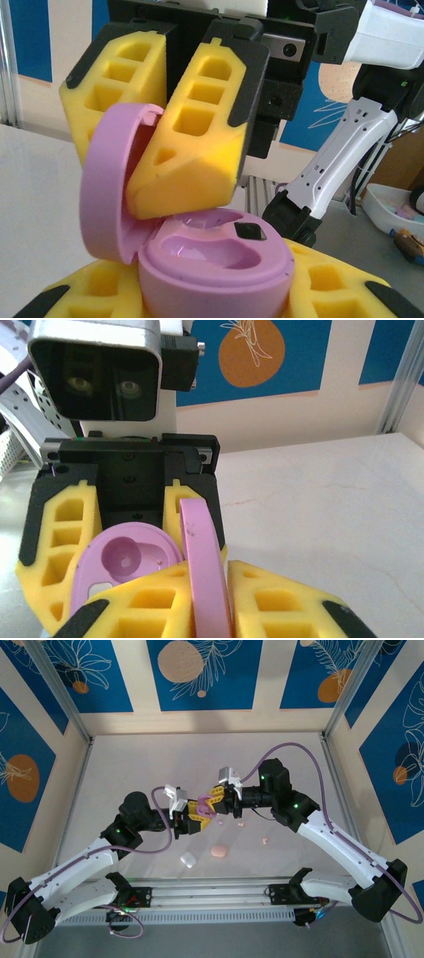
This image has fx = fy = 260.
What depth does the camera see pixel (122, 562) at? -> 11 cm.
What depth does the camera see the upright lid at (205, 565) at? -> 7 cm.
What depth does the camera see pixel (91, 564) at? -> 10 cm.
